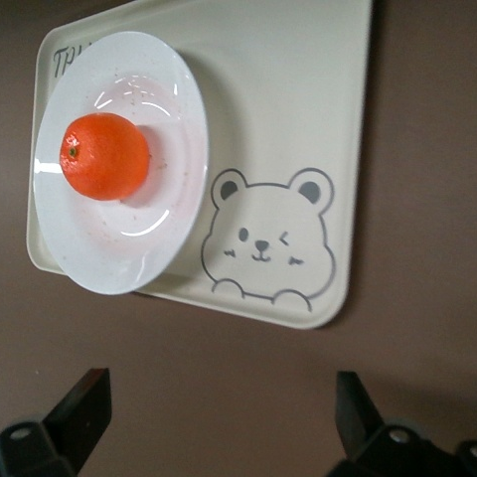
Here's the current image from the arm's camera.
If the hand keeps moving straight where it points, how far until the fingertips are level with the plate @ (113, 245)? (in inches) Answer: About 8.6 in along the axis.
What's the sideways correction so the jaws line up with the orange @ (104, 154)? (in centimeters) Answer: Roughly 10.4 cm to the left.
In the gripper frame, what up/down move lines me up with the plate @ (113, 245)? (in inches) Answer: It's 1.1 in up.
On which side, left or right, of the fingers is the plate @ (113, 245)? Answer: The plate @ (113, 245)? left.
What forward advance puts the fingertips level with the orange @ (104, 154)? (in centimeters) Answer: I'd say 15.4 cm.
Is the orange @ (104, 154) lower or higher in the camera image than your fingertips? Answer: The orange @ (104, 154) is higher in the camera image.
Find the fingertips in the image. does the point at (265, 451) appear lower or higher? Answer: The point at (265, 451) is lower in the image.
